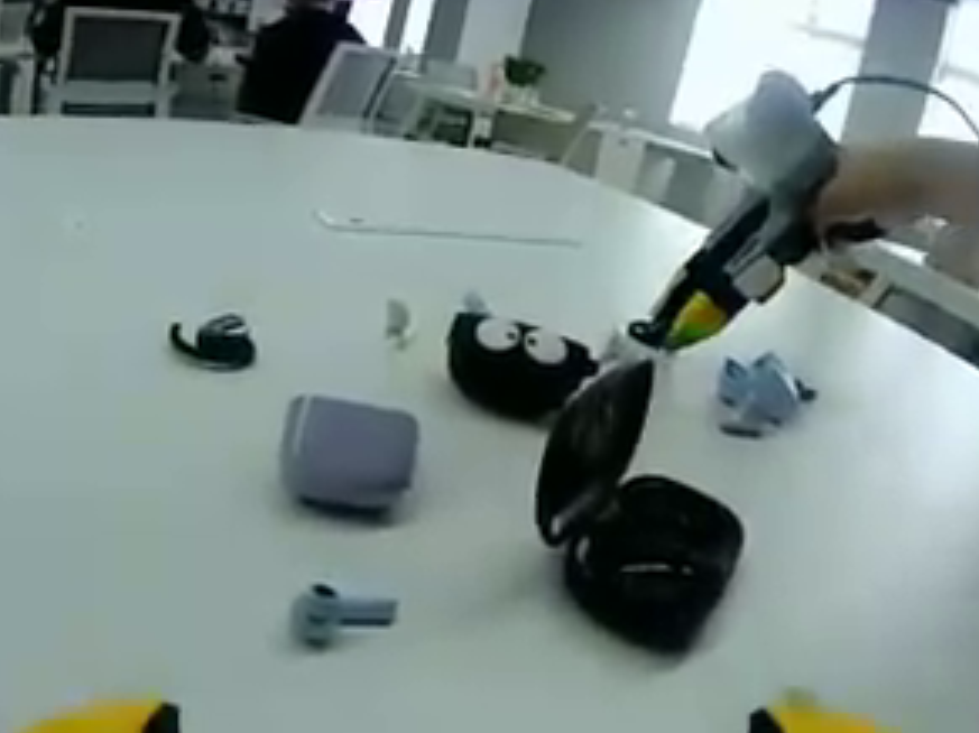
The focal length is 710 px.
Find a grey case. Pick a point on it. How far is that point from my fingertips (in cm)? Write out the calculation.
Where the fingertips would meet: at (447, 655), depth: about 12.4 cm
Grey case: at (351, 448), depth: about 24.4 cm
Ahead = object depth - fingertip depth = 24.4 - 12.4 = 12.0 cm
Right of the fingertips: about -3.6 cm
Down from the fingertips: about -2.7 cm
Total distance = sqrt(ahead^2 + right^2 + down^2) = sqrt(12.0^2 + (-3.6)^2 + (-2.7)^2) = 12.8 cm
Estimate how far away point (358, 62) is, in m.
2.385
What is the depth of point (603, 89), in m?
6.013
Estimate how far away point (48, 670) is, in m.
0.153
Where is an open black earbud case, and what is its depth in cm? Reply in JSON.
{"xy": [650, 553], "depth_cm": 23.4}
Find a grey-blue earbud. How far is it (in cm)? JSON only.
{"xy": [338, 613], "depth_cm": 19.2}
